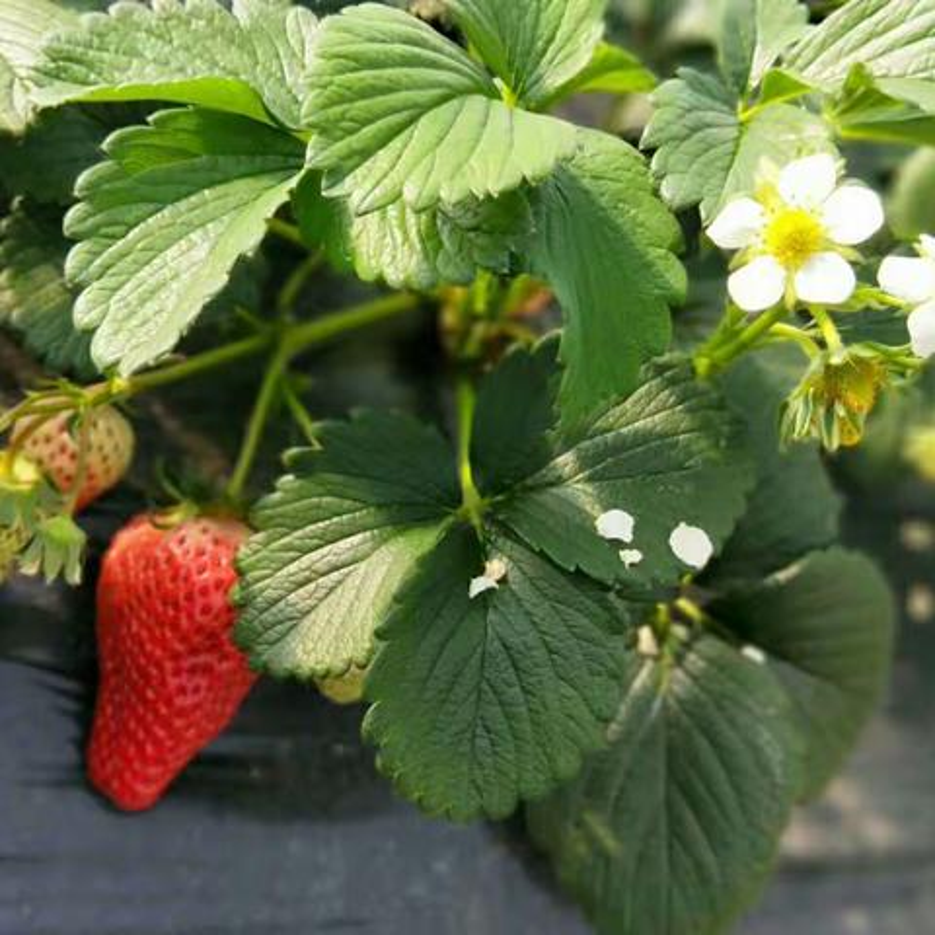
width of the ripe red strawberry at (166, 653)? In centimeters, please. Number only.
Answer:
3.0
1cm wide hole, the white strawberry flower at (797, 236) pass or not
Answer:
no
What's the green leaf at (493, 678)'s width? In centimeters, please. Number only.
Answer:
4.8
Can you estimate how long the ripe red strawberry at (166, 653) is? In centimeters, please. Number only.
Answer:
5.5
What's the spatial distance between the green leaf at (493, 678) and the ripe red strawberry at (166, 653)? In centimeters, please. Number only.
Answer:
6.5
